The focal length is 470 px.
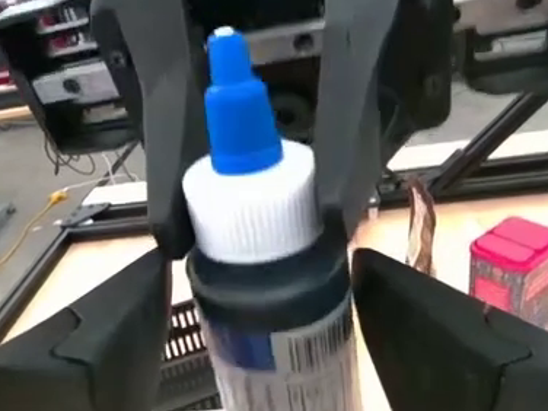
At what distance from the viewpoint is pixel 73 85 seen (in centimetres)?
15.9

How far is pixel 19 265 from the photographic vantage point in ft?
7.339

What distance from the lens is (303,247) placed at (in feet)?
0.298

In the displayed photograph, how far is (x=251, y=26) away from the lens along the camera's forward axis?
147 mm

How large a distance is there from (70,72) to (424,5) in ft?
0.373

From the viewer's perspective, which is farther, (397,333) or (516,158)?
(516,158)

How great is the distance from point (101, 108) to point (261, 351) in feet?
0.389

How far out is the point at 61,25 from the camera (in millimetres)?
154

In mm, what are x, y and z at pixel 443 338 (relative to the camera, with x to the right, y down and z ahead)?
(25, 20, 74)

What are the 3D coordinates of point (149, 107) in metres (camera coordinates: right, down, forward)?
(-0.029, -0.023, 0.107)

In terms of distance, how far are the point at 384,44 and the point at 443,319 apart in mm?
59

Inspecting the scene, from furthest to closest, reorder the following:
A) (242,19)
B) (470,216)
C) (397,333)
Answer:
(470,216), (242,19), (397,333)

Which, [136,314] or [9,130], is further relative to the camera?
[9,130]

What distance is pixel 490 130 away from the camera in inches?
22.23

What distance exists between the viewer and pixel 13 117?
1.839m

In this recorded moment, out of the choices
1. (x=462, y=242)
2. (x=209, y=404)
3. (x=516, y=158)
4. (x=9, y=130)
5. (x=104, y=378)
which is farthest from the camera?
(x=9, y=130)

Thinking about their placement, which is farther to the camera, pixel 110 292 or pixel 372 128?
pixel 372 128

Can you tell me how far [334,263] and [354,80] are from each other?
0.037 m

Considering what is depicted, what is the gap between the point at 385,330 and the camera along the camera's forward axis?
9.3 centimetres

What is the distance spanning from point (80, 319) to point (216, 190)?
33 mm

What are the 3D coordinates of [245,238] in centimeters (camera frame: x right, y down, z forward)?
(-0.6, 0.6, 8.8)

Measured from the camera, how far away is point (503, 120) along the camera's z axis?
21.97 inches

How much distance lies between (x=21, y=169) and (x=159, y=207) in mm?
3867
